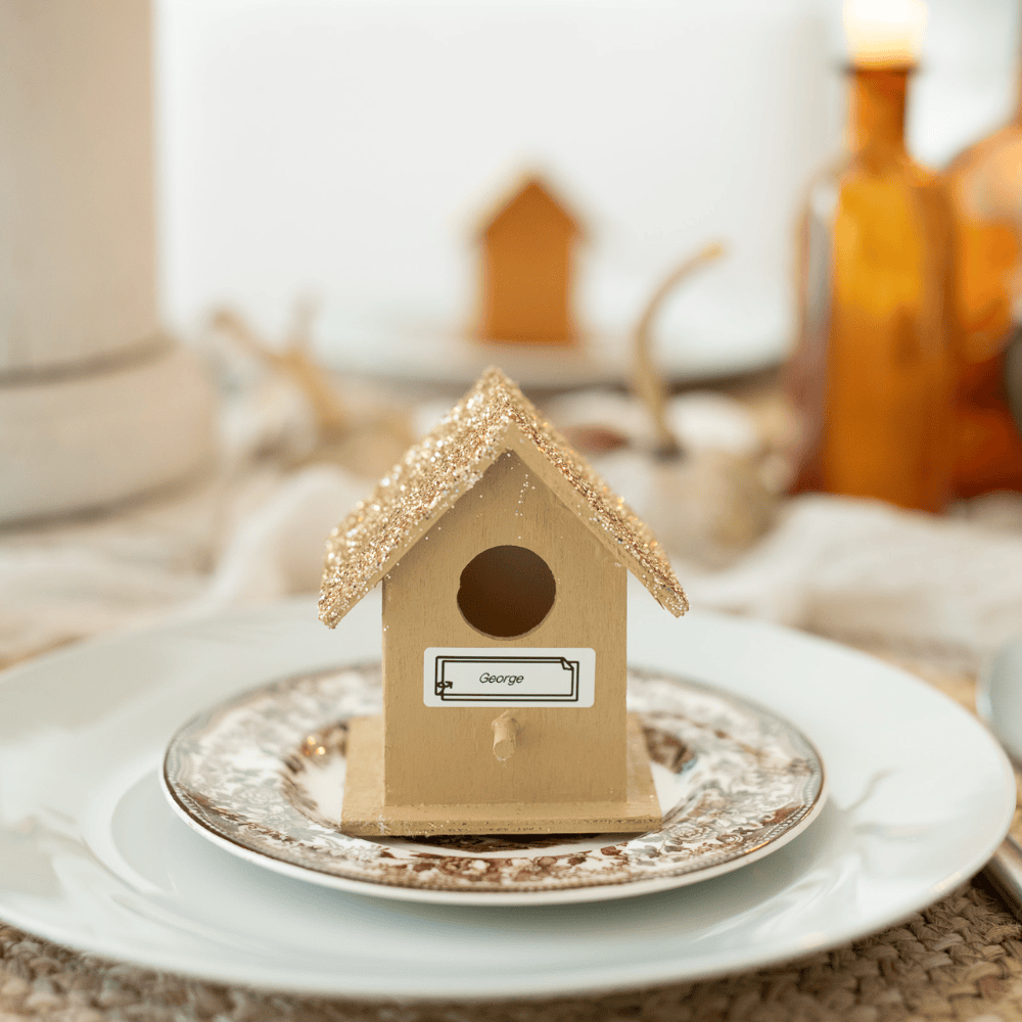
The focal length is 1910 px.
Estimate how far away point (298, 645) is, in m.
0.549
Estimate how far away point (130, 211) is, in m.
0.766
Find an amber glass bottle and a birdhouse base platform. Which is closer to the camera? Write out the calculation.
Amber glass bottle: at (875, 315), depth ≈ 75.5 cm
Birdhouse base platform: at (491, 815), depth ≈ 44.5 cm
Comparison: 44.5 < 75.5
Answer: birdhouse base platform
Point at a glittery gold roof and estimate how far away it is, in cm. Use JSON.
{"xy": [460, 473], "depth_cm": 43.5}
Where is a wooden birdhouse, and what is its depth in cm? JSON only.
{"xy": [496, 635], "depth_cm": 47.7}
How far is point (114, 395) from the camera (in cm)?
75.6
